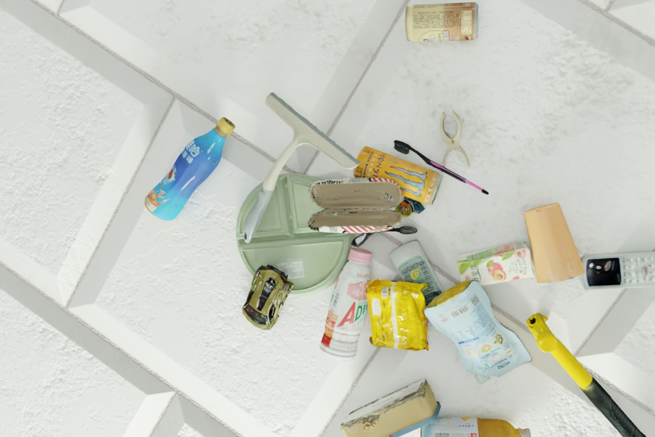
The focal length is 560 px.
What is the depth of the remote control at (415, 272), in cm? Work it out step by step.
Opposite edges: (401, 244), (432, 300)
Actual size across the view ≈ 11.2 cm
Size in pixels = √((432 - 401)² + (300 - 244)²) = 64 px
Depth = focal length × actual size / size in pixels = 560 × 11.2 / 64 = 98.0 cm
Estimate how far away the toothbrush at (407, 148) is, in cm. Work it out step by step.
Opposite edges: (394, 145), (487, 191)
Actual size across the view ≈ 17.6 cm
Size in pixels = √((487 - 394)² + (191 - 145)²) = 104 px
Depth = focal length × actual size / size in pixels = 560 × 17.6 / 104 = 94.8 cm
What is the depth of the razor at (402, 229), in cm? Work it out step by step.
Opposite edges: (356, 247), (416, 201)
Actual size across the view ≈ 13.1 cm
Size in pixels = √((416 - 356)² + (247 - 201)²) = 76 px
Depth = focal length × actual size / size in pixels = 560 × 13.1 / 76 = 96.5 cm
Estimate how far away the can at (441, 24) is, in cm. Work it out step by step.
Opposite edges: (405, 23), (477, 21)
Actual size across the view ≈ 11.7 cm
Size in pixels = √((477 - 405)² + (23 - 21)²) = 72 px
Depth = focal length × actual size / size in pixels = 560 × 11.7 / 72 = 91.0 cm
